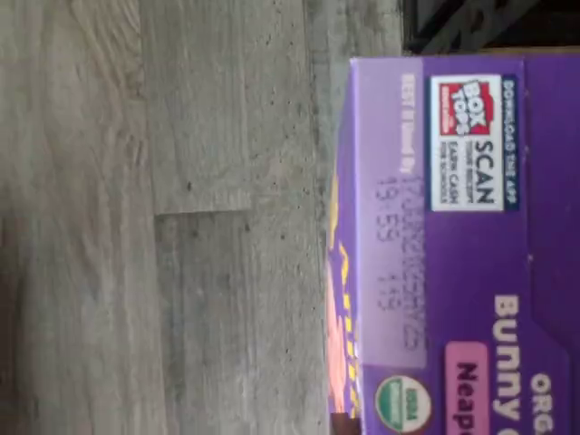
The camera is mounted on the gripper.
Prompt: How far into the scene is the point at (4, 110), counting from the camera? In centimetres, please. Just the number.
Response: 46.8

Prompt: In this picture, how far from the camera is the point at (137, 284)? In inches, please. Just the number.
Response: 18.8

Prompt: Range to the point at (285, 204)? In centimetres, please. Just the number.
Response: 48.4

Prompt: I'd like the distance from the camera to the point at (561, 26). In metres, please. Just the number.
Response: 0.363

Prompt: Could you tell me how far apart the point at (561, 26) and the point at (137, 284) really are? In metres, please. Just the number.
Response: 0.381

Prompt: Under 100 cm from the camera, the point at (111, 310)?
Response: yes

